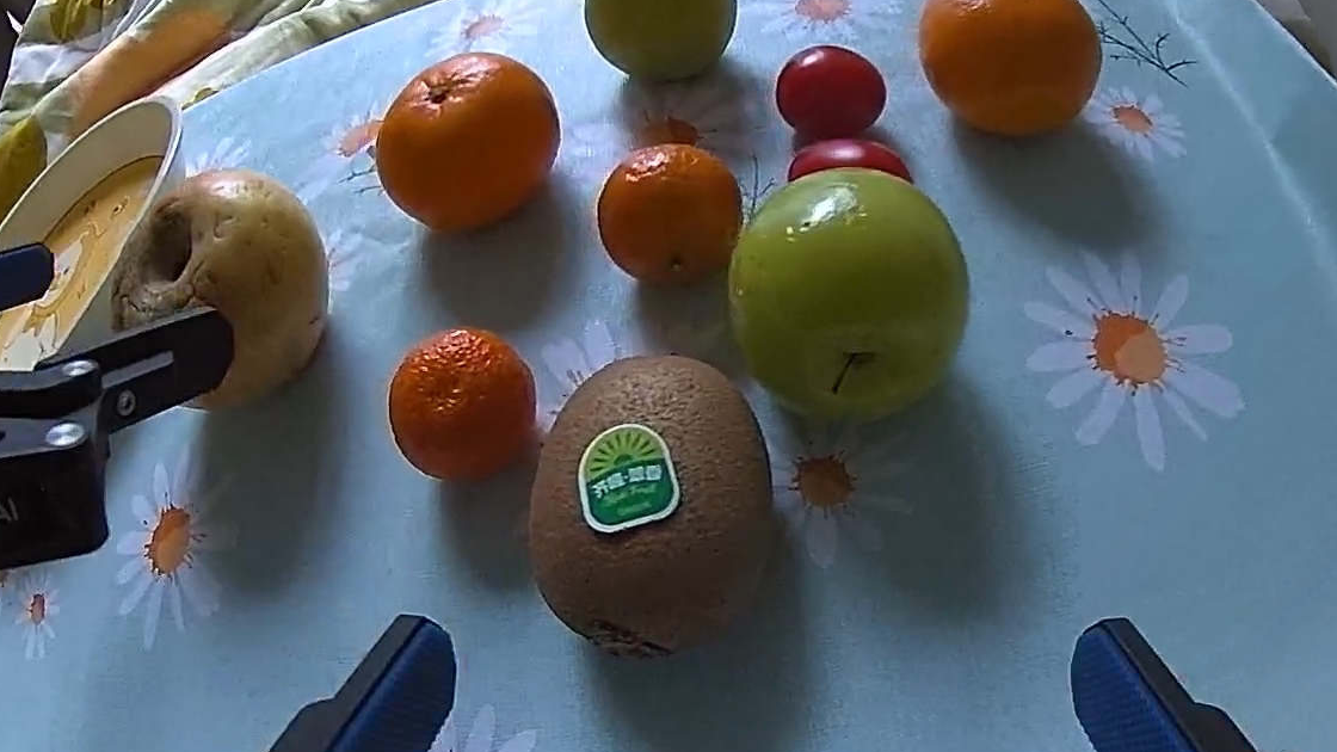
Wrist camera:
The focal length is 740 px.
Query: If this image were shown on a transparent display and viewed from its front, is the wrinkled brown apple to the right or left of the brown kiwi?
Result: left
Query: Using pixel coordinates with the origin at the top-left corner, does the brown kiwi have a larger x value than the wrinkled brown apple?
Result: yes
